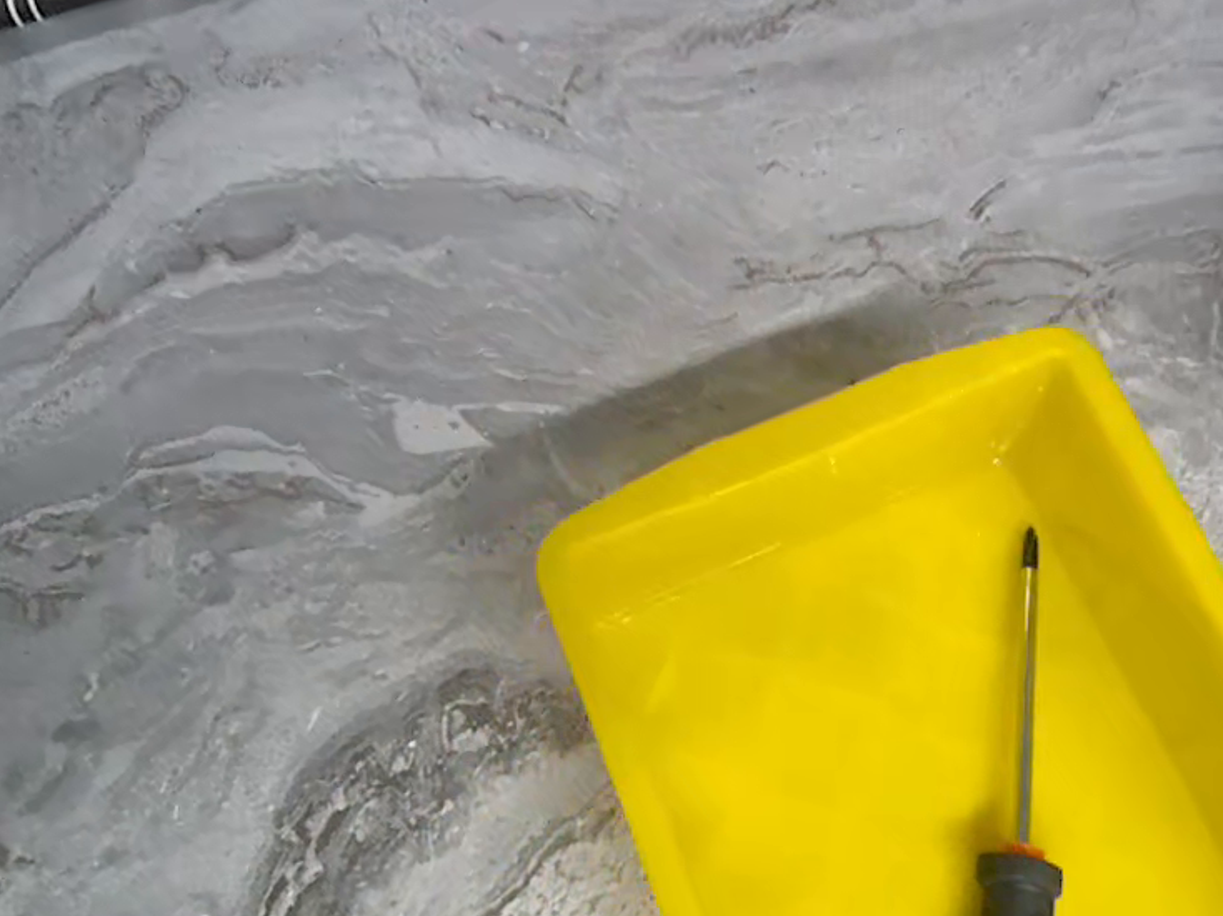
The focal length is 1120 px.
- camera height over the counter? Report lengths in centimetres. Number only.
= 36.7
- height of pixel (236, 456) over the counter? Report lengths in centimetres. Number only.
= 0.0
